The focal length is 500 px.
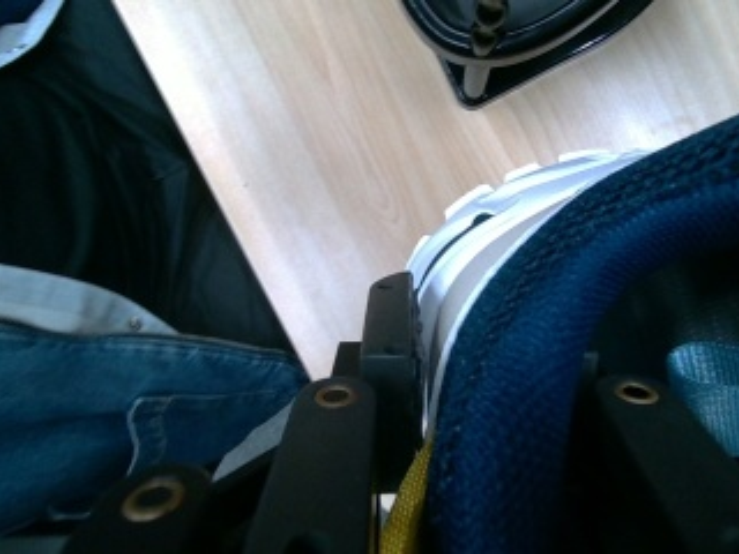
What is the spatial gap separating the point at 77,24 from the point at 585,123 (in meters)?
0.455

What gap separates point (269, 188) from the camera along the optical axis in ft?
1.312

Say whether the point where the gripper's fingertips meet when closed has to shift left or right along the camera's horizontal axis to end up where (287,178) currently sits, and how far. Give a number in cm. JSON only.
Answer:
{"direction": "left", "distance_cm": 8.1}

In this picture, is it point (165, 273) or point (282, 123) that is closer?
point (282, 123)

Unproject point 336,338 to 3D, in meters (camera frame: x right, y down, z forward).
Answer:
(-0.026, 0.049, 0.405)

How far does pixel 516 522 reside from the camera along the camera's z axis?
0.066m

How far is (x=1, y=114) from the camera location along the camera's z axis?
43.1 centimetres

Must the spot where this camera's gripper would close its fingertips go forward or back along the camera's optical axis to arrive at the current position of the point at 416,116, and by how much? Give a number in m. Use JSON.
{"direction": "forward", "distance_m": 0.266}

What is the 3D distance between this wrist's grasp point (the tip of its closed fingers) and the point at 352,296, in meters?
0.290

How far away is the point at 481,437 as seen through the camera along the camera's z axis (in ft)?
0.221

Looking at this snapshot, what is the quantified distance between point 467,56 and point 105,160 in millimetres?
347

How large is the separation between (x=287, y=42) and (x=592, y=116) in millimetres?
235

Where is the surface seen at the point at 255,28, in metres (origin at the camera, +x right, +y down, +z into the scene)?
(-0.086, -0.189, 0.388)

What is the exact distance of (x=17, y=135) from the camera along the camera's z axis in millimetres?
434

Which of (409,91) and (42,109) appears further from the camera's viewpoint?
(42,109)

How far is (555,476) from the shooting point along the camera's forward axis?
68 mm

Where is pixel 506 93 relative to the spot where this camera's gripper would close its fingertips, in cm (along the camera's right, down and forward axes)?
(8.2, -14.1, 24.8)

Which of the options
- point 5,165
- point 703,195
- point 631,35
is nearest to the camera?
point 703,195

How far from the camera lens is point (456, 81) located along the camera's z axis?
1.177ft

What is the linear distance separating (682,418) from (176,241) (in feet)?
1.561

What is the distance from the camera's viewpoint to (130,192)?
18.52 inches

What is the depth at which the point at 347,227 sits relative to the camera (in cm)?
39.4

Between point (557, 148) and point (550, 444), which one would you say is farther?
point (557, 148)

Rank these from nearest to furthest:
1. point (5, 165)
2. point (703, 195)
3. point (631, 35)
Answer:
point (703, 195) → point (631, 35) → point (5, 165)

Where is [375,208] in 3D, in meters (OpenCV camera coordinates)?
(0.005, -0.053, 0.389)

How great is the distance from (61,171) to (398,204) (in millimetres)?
290

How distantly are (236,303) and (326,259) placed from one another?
12.8 centimetres
